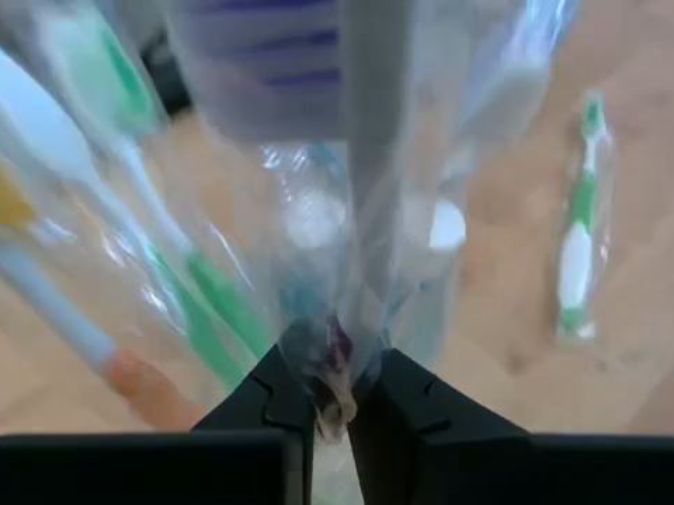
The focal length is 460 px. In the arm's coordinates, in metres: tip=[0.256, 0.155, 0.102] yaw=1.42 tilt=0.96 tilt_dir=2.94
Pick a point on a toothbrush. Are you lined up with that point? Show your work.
Toothbrush: at (577, 253)
Spot straight below the gripper: (289, 442)
Error right in the picture ~ 0.156 m
Error up in the picture ~ 0.094 m
Picture right, in the arm's axes = (cos(yaw), sin(yaw)) = (cos(1.42), sin(1.42)) = (0.150, 0.989)
Picture up, in the arm's axes = (-sin(yaw), cos(yaw)) = (-0.989, 0.150)
Move = error right * picture right + error up * picture up = 0.156 * (0.150, 0.989) + 0.094 * (-0.989, 0.150) = (-0.070, 0.168) m
Goal = tip + move = (0.256, 0.155) + (-0.070, 0.168) = (0.186, 0.323) m
Length of the move = sqrt((-0.070)**2 + 0.168**2) = 0.182 m
Lined up (within 0.02 m)? 0.182 >= 0.02, so no
